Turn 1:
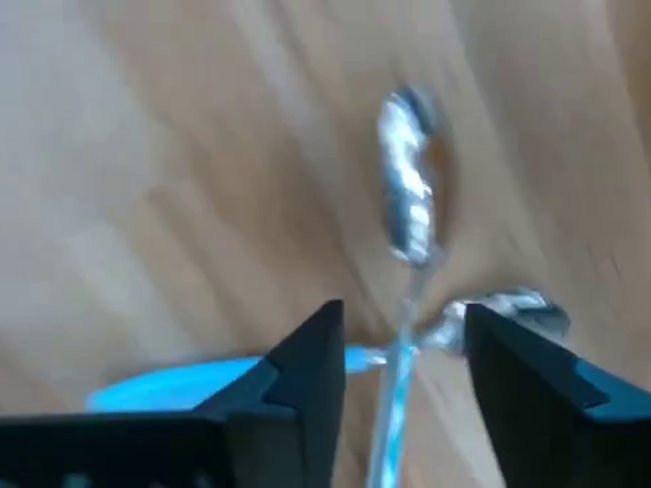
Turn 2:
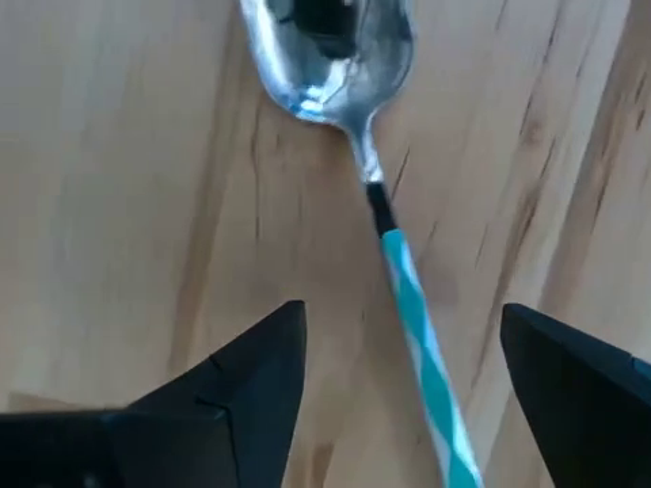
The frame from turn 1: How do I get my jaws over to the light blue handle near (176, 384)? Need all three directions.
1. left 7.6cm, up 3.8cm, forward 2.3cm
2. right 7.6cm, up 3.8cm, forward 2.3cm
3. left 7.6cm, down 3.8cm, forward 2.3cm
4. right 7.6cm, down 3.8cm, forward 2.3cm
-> 3. left 7.6cm, down 3.8cm, forward 2.3cm
